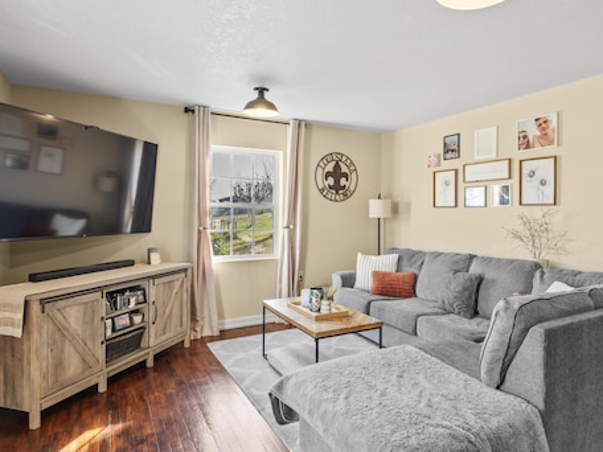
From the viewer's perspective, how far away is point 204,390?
311 cm

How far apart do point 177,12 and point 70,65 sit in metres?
1.40

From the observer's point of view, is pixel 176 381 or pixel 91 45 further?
pixel 176 381

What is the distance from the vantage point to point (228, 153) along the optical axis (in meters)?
4.74

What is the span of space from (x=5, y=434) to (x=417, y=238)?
426 cm

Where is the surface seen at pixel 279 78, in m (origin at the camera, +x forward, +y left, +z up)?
(3.36, 0.18, 1.27)

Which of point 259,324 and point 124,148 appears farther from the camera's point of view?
point 259,324

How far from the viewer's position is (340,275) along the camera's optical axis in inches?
185

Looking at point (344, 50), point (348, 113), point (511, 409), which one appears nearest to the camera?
point (511, 409)

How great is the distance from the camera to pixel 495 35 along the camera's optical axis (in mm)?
2396

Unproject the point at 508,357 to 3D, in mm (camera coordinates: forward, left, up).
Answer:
(1805, -986, -624)

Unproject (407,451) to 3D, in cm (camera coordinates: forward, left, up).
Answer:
(137, -38, -79)

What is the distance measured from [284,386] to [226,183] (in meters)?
3.09

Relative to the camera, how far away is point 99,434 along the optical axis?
255 centimetres

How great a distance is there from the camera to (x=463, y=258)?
3975 millimetres

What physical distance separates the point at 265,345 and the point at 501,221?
2.71 m

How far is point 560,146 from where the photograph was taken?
3.33 metres

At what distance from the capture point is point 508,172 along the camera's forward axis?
12.4 ft

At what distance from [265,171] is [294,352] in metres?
2.30

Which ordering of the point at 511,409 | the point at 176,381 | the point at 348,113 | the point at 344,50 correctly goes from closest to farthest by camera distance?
the point at 511,409 → the point at 344,50 → the point at 176,381 → the point at 348,113

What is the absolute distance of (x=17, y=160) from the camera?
2.85m

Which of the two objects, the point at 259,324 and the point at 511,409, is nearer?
the point at 511,409

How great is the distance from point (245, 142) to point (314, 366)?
10.6 feet
